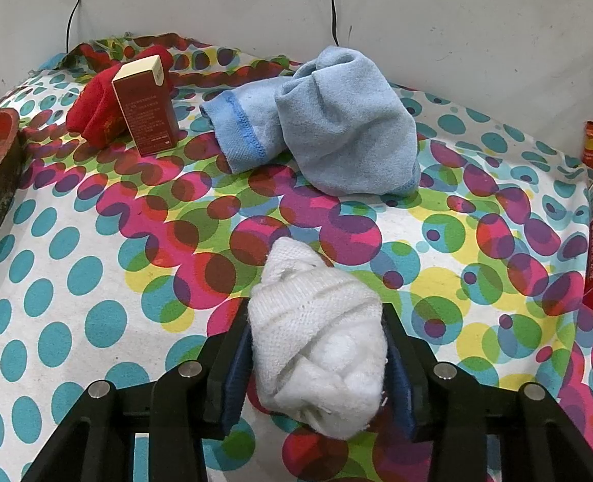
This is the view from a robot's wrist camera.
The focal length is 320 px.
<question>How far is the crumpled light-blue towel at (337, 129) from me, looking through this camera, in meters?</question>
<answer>roughly 0.132m</answer>
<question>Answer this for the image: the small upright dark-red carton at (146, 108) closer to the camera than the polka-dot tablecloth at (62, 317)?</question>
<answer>nope</answer>
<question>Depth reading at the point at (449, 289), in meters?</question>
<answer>roughly 0.134m</answer>
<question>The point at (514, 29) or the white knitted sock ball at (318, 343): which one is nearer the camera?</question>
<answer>the white knitted sock ball at (318, 343)</answer>
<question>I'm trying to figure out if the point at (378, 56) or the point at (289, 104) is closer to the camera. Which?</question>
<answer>the point at (289, 104)</answer>
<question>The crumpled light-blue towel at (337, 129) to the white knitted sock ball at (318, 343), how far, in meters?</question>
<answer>roughly 0.091m</answer>
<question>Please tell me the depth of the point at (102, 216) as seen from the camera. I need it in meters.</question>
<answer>roughly 0.165m</answer>
